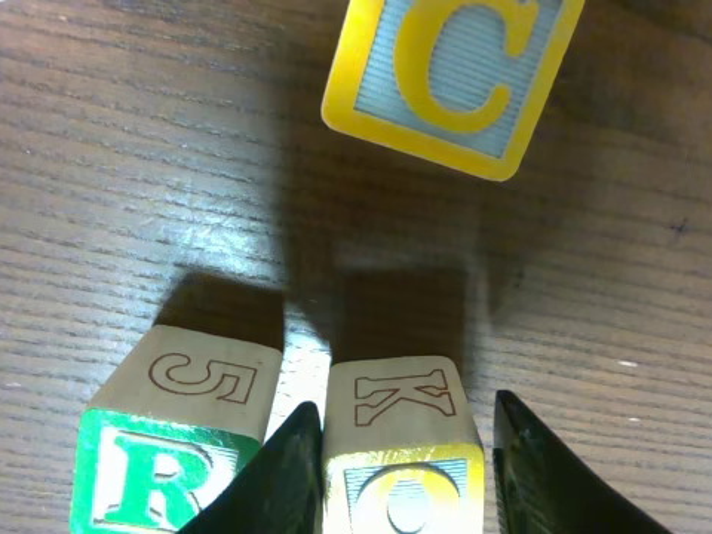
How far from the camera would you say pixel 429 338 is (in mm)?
112

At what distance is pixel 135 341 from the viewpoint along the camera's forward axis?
11.2 cm

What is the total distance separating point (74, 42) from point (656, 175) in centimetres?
11.8

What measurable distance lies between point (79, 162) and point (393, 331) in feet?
0.241

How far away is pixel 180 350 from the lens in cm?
10.2

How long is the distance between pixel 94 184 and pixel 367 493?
80 millimetres

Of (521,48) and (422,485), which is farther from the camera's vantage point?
(422,485)

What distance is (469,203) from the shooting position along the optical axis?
101mm

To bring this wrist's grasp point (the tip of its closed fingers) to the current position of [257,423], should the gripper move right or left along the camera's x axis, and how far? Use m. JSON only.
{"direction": "left", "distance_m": 0.025}

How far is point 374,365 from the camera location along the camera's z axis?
0.364 ft

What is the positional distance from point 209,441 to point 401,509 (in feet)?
0.117

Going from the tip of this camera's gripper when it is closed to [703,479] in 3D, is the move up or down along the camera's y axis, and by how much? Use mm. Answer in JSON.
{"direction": "down", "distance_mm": 26}

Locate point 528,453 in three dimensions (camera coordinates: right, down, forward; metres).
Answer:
(0.026, 0.027, 0.069)

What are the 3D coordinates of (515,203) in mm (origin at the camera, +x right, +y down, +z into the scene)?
(34, -14, 101)

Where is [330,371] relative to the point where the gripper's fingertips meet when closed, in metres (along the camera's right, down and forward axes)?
(-0.013, -0.010, 0.017)

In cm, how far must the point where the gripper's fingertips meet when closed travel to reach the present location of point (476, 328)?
3.3

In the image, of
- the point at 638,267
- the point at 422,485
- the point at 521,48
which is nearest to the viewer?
the point at 521,48

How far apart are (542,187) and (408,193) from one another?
0.029 meters

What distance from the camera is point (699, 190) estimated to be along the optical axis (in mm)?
99

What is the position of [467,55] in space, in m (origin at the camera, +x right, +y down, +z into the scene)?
(0.015, -0.028, 0.063)

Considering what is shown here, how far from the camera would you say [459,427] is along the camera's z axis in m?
0.088

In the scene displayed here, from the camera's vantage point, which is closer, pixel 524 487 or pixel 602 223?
pixel 524 487

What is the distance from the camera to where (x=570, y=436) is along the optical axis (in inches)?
4.78

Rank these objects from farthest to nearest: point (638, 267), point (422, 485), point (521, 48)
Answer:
point (638, 267) > point (422, 485) > point (521, 48)

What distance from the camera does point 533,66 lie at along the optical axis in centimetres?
6.4

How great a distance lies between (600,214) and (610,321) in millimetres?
27

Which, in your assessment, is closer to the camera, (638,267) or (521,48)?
(521,48)
